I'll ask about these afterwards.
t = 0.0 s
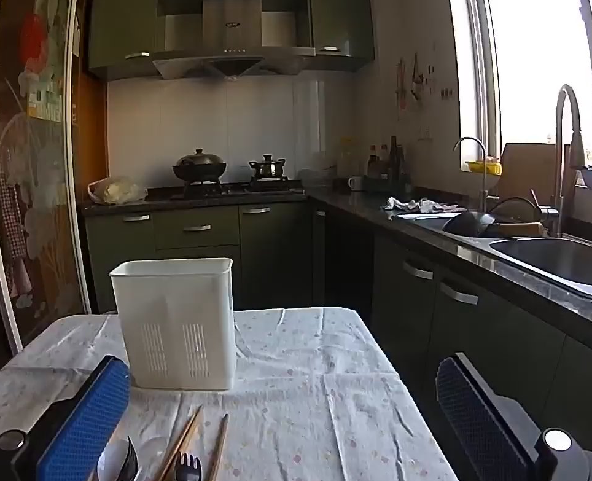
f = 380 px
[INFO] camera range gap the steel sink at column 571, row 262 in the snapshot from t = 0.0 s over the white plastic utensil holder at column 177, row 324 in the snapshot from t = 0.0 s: 41.6 cm
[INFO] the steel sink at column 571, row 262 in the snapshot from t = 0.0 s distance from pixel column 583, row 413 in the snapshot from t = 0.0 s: 59.1 cm
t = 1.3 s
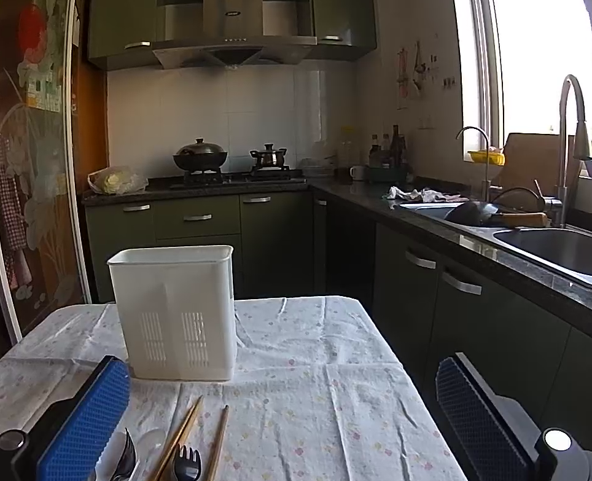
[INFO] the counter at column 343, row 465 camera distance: 30.6 cm
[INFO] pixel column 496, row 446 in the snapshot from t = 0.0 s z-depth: 7.0 cm
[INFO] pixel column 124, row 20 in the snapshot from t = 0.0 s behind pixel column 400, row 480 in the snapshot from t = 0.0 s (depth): 155.9 cm
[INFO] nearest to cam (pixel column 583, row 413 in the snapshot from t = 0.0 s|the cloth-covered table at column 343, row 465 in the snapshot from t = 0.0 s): the cloth-covered table at column 343, row 465 in the snapshot from t = 0.0 s
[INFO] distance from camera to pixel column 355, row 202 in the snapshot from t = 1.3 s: 139.0 cm
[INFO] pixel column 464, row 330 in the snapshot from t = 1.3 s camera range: 73.7 cm
